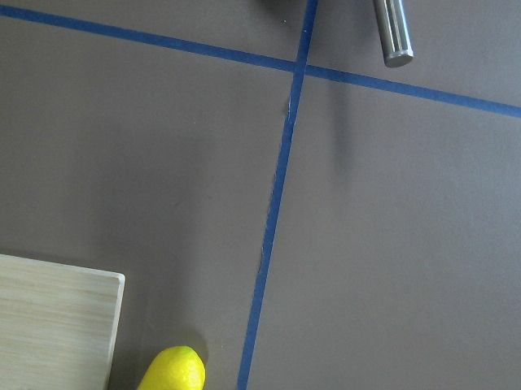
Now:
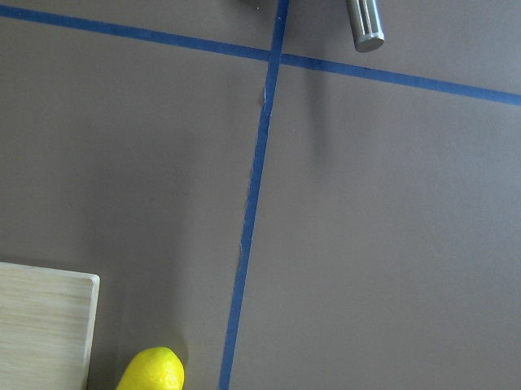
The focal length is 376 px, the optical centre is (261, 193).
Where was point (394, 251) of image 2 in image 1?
[411, 259]
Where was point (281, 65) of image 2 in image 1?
[306, 76]
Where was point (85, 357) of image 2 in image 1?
[110, 353]
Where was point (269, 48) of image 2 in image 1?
[294, 59]
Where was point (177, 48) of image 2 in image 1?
[206, 57]
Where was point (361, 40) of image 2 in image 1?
[390, 56]
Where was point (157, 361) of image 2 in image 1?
[180, 360]
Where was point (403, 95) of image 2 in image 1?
[423, 108]
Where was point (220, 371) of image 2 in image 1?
[238, 371]
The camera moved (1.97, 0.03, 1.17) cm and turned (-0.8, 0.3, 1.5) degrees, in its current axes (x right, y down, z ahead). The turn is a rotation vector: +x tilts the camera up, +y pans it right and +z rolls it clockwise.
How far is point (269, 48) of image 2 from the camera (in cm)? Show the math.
Match in image 1: (294, 59)
Lens distortion: small
Corrected for the turn = (294, 59) rotated by (0.8, -0.3, -1.5) degrees = (289, 52)
Disparity in x = 289 − 269 = 20 px
Pixels from centre = 289 − 261 = 28 px
Depth = (focal length × move right − pixels from centre × move ahead) ÷ disparity = (376 × 1.97 − 28 × 1.17) ÷ 20 = (740.72 − 32.76) ÷ 20 = 707.96 ÷ 20 = 35.4 cm
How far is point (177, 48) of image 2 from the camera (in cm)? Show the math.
Match in image 1: (206, 57)
Lens distortion: small
Corrected for the turn = (206, 57) rotated by (0.8, -0.3, -1.5) degrees = (200, 52)
Disparity in x = 200 − 177 = 23 px
Pixels from centre = 200 − 261 = -61 px
Depth = (focal length × move right − pixels from centre × move ahead) ÷ disparity = (376 × 1.97 − (-61) × 1.17) ÷ 23 = (740.72 − (-71.37)) ÷ 23 = 812.09 ÷ 23 = 35.3 cm
